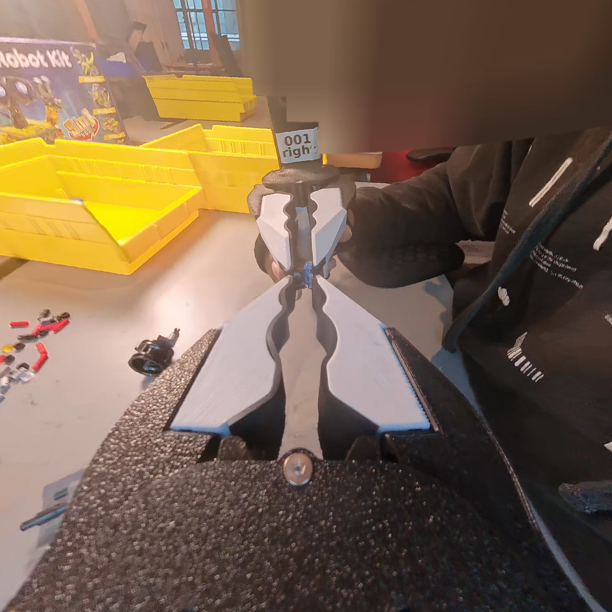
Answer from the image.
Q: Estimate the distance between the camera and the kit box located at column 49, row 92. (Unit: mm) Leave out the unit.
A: 434
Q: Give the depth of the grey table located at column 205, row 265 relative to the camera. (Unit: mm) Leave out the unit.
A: 364
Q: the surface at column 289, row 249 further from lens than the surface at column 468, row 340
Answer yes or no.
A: No
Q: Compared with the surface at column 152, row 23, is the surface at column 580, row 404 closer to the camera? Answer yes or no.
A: Yes
